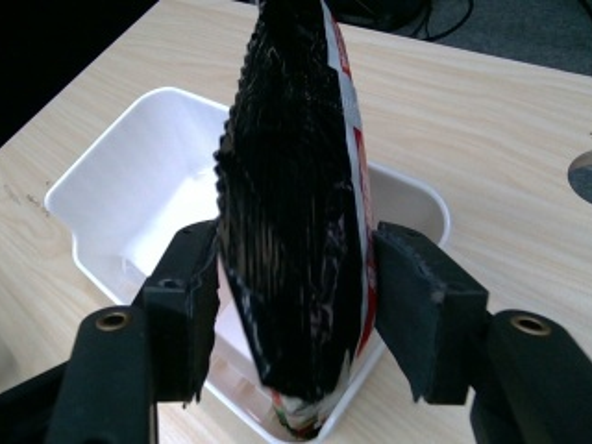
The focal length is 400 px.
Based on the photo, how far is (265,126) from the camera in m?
0.084

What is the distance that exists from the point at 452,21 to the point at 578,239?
124.3 cm

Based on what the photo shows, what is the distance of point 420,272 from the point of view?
7.9 centimetres

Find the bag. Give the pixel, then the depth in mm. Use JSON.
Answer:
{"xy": [300, 202], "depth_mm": 82}

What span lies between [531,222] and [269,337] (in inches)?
10.04

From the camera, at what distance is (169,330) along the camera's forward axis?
7.0 cm

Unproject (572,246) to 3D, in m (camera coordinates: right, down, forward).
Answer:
(0.170, 0.015, 0.265)

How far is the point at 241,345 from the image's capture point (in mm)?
273

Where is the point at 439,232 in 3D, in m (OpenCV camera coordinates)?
(0.067, 0.005, 0.198)

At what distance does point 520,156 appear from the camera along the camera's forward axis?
303mm

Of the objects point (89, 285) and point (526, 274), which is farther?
point (89, 285)

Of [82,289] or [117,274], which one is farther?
[82,289]

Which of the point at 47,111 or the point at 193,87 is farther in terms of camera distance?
the point at 47,111

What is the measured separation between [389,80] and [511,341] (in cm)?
33.8

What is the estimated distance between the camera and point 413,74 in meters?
0.364

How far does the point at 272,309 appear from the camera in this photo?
8.0 cm

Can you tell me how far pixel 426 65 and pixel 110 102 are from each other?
33.9 cm

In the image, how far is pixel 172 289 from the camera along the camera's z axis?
69 millimetres
